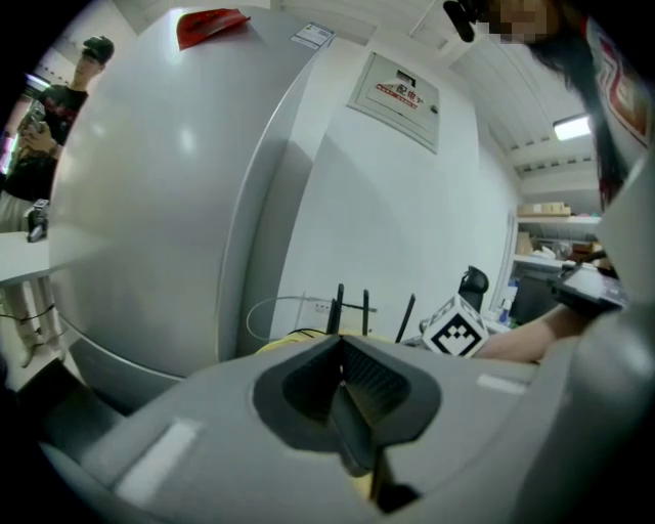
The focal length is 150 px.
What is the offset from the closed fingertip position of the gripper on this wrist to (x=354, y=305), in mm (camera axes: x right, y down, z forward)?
(84, 123, 467)

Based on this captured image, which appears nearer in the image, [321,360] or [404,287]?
[321,360]

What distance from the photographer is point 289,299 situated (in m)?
0.54

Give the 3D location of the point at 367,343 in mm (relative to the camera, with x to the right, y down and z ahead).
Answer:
(24, 53, 89)

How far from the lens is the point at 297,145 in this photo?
0.63 metres

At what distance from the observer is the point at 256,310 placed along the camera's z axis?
0.68m

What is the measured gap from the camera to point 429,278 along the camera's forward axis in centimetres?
64.0

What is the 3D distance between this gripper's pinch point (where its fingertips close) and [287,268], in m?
0.44

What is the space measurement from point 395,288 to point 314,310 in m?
0.34

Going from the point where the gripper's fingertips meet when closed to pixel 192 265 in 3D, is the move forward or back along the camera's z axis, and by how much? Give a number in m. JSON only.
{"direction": "forward", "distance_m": 0.068}

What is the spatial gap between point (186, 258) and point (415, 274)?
72.8cm

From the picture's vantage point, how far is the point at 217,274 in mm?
195

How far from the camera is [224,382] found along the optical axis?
4.6 centimetres

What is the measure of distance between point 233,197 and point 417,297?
0.74 metres

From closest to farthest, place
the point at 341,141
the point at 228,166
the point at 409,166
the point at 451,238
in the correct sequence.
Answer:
the point at 228,166
the point at 341,141
the point at 409,166
the point at 451,238

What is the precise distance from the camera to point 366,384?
0.238 feet

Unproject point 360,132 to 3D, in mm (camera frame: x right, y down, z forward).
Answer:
(117, -496, 494)

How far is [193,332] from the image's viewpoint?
188mm

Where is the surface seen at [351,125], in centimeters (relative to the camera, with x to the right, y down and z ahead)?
(8.1, -52.3, 48.3)

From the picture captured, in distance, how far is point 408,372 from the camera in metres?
0.05

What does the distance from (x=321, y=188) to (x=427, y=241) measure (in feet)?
1.62

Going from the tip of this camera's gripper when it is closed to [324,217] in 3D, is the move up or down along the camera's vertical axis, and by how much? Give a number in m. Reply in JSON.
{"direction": "up", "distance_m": 0.200}

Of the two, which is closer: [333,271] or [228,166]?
[228,166]

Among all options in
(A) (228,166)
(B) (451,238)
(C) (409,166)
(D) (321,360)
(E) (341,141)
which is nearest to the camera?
(D) (321,360)

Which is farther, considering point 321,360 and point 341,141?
point 341,141

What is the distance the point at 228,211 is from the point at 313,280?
0.39 metres

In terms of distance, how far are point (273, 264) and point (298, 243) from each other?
0.23 m
